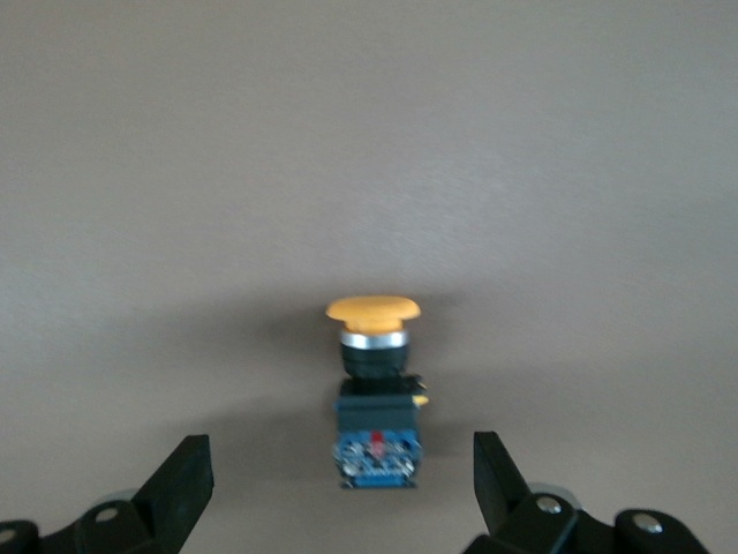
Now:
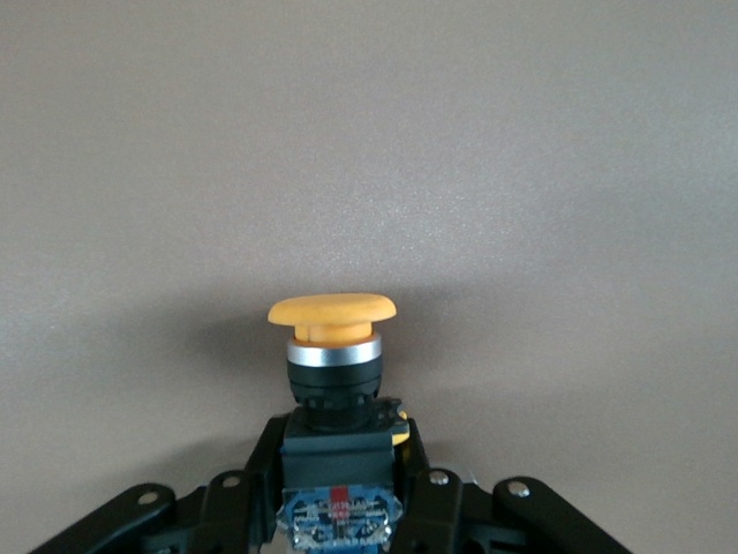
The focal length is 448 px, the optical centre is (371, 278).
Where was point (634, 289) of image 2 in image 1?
[680, 250]
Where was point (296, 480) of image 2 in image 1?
moved
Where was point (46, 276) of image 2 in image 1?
[232, 223]
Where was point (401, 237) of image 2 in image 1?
[500, 203]
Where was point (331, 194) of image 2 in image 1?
[448, 168]
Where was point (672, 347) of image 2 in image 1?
[708, 297]
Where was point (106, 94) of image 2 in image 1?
[281, 87]
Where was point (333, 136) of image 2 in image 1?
[452, 124]
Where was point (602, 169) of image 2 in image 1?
[660, 155]
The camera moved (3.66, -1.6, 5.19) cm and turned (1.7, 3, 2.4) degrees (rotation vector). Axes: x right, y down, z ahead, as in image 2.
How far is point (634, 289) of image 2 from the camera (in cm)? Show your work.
In image 1: (680, 250)
Lens distortion: small
Without the rotation = (680, 250) rotated by (-1.7, -3, -2.4) degrees = (645, 252)
Disparity in y = 252 - 289 = -37 px
Pixels from centre = 252 - 278 = -26 px
Depth = (focal length * move down - pixels from centre * move ahead) / disparity = (448 * (-1.6) - (-26) * 5.19) / (-37) = (-716.8 - (-134.94)) / (-37) = -581.86 / (-37) = 15.7 cm
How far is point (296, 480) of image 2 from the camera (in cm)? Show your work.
In image 1: it moved, so can't triangulate
Depth ≈ 12.8 cm
